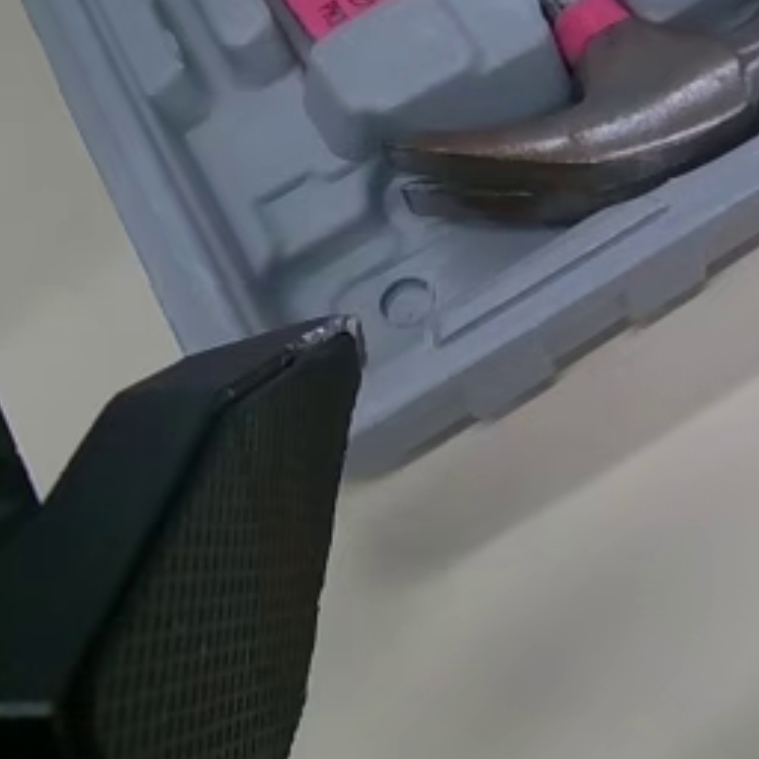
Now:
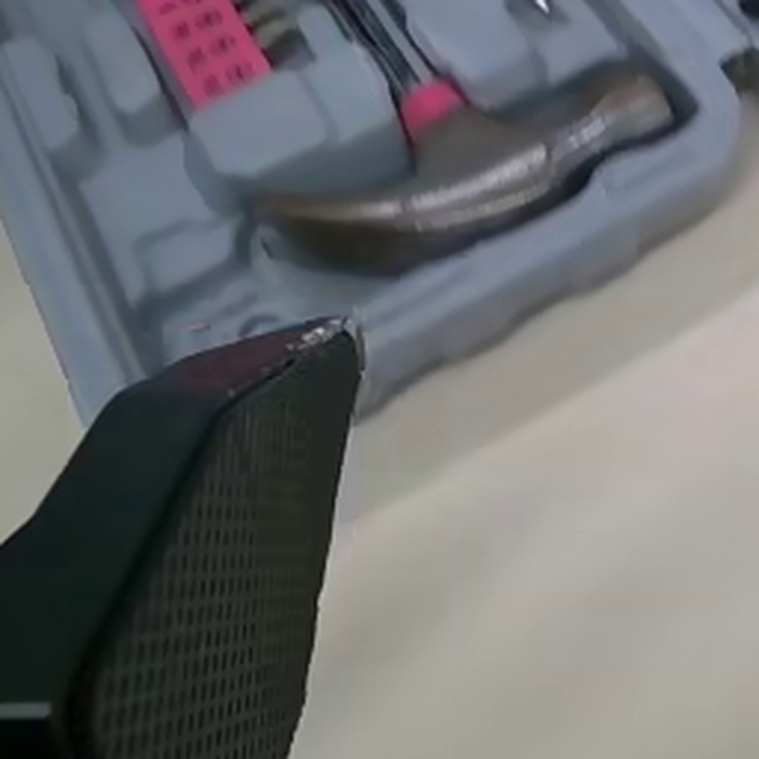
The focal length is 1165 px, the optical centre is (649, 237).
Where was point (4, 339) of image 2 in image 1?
[110, 317]
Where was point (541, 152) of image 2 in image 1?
[733, 67]
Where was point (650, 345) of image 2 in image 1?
out of view
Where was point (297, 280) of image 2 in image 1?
[445, 235]
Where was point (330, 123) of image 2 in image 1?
[474, 46]
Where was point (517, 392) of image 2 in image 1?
[721, 357]
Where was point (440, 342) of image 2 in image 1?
[629, 299]
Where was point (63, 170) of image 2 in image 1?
[167, 117]
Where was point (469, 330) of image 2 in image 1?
[663, 283]
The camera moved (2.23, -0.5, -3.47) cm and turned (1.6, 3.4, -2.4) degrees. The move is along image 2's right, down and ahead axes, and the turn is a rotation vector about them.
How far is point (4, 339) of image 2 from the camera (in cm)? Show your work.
Same point in image 1: (110, 317)
Lens distortion: too large to triangulate
Depth by eye ≈ 20.7 cm
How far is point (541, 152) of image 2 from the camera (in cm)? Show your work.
Same point in image 1: (733, 67)
Lens distortion: small
Corrected for the turn = (733, 67) rotated by (-1.6, -3.4, 2.4) degrees = (670, 103)
Disparity in x = 670 - 541 = 129 px
Pixels from centre = 670 - 649 = 21 px
Depth = (focal length · move right - pixels from centre · move ahead) / disparity = (1165 · 2.23 - 21 · (-3.47)) / 129 = (2597.95 - (-72.87)) / 129 = 2670.82 / 129 = 20.7 cm
